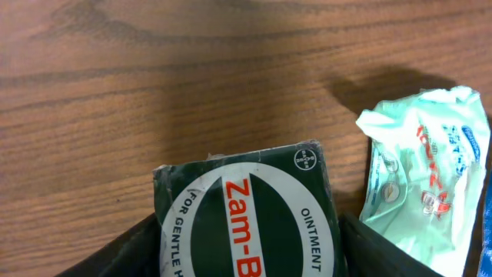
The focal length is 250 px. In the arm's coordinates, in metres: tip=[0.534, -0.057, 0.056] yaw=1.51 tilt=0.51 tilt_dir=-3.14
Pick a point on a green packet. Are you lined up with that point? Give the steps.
Green packet: pixel (247, 215)
Where the gripper would land: (245, 227)
Offset right in the picture: about 0.001 m
Offset up in the picture: about 0.009 m
Picture right, in the arm's axes = (cos(yaw), sin(yaw)) = (cos(1.51), sin(1.51)) = (0.061, 0.998)
Picture up, in the arm's axes = (-sin(yaw), cos(yaw)) = (-0.998, 0.061)
Move = offset right * picture right + offset up * picture up = 0.001 * (0.061, 0.998) + 0.009 * (-0.998, 0.061) = (-0.009, 0.002) m
Goal = tip + move = (0.534, -0.057) + (-0.009, 0.002) = (0.525, -0.055) m
Length of the move = sqrt((-0.009)^2 + 0.002^2) = 0.009 m
Lined up (within 0.02 m)? 0.009 < 0.02, so yes
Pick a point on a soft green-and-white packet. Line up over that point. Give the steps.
Soft green-and-white packet: pixel (427, 130)
Where the gripper would land: (245, 227)
Offset right in the picture: about 0.084 m
Offset up in the picture: about 0.039 m
Picture right, in the arm's axes = (cos(yaw), sin(yaw)) = (cos(1.51), sin(1.51)) = (0.061, 0.998)
Picture up, in the arm's axes = (-sin(yaw), cos(yaw)) = (-0.998, 0.061)
Move = offset right * picture right + offset up * picture up = 0.084 * (0.061, 0.998) + 0.039 * (-0.998, 0.061) = (-0.034, 0.086) m
Goal = tip + move = (0.534, -0.057) + (-0.034, 0.086) = (0.500, 0.029) m
Length of the move = sqrt((-0.034)^2 + 0.086^2) = 0.092 m
Lined up before moving (within 0.02 m)? 0.092 >= 0.02, so no
